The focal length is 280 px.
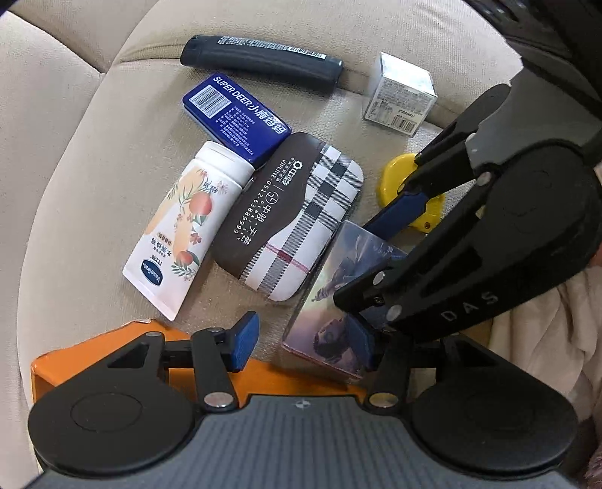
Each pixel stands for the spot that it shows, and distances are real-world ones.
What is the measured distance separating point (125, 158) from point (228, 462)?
0.257 m

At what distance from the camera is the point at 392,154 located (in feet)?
0.668

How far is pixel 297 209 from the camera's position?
0.168m

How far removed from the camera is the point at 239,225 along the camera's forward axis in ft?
0.551

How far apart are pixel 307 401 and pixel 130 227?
214 mm

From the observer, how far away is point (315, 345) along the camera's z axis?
0.160 meters

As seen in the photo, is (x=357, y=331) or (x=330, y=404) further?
(x=357, y=331)

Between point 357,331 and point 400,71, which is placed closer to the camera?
point 357,331

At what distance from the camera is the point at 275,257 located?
0.539 ft

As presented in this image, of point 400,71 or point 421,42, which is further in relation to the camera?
point 421,42

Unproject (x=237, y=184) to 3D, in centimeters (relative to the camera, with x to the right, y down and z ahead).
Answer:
(-4.2, -4.4, 17.5)

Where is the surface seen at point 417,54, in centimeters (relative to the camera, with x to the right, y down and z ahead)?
(10.7, -18.6, 20.0)

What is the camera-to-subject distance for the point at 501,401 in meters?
0.050

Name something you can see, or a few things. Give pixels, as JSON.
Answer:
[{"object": "orange box", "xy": [94, 350]}]

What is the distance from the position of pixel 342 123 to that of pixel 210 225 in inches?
5.01

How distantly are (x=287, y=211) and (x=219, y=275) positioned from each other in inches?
2.86

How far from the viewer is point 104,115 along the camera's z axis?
21.7 centimetres

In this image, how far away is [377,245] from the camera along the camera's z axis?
171 millimetres
